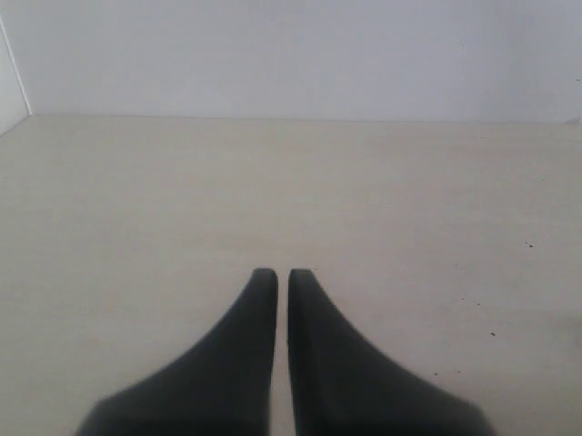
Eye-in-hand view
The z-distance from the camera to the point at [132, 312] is 0.384 meters.
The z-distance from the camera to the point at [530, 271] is 0.414 meters.
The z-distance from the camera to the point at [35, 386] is 0.325 meters.
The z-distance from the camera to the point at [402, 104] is 0.694 meters.
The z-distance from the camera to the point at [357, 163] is 0.599 meters.
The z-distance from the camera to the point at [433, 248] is 0.446 meters.
